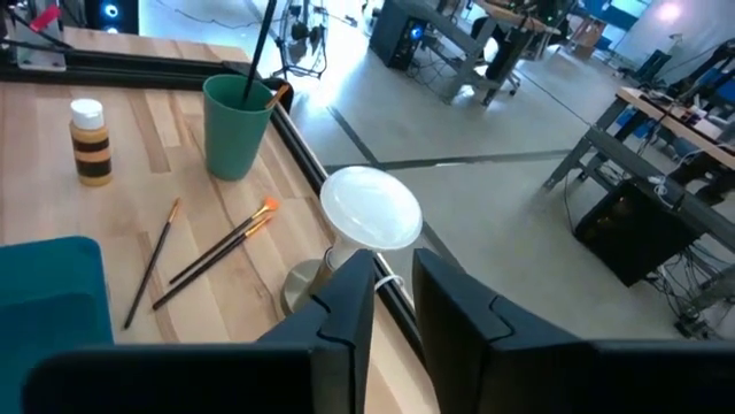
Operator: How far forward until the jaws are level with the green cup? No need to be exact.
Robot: Depth-wise, along the approach, the green cup lies in front of the fingers by 354 millimeters.
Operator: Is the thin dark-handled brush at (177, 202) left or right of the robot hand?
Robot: In this image, the thin dark-handled brush at (177, 202) sits on the gripper's left.
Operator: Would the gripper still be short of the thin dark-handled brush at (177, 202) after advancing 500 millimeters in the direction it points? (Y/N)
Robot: N.
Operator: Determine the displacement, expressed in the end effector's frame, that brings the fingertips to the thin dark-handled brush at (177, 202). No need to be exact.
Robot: The hand-frame displacement from the fingertips to the thin dark-handled brush at (177, 202) is 243 millimeters left, 104 millimeters down and 334 millimeters forward.
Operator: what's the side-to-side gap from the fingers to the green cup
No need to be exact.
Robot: Compared with the fingertips, the green cup sits off to the side by 165 millimeters left.
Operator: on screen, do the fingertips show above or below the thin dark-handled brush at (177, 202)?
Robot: In the image, the fingertips are below the thin dark-handled brush at (177, 202).
